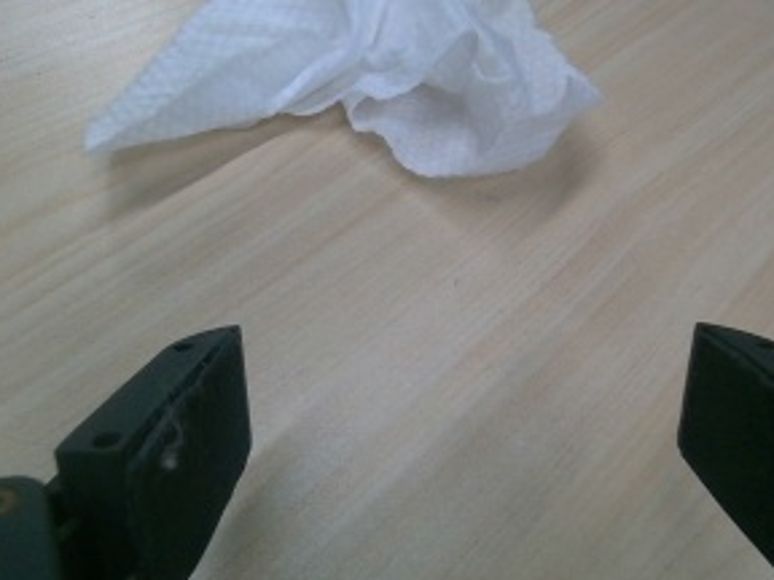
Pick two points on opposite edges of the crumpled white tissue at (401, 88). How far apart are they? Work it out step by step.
Real size ≈ 12.6 cm
Edge pixels: (127, 88), (595, 88)
Apparent size = 595 - 127 = 468 px
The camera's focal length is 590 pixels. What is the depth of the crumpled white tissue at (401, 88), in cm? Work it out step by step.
Distance = focal length * real size / apparent size = 590 * 12.6 / 468 = 15.9 cm
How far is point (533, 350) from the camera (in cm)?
14.1
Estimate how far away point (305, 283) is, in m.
0.143
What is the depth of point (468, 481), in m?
0.123
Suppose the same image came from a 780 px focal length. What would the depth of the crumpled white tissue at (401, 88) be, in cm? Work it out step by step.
Distance = focal length * real size / apparent size = 780 * 12.6 / 468 = 21.0 cm
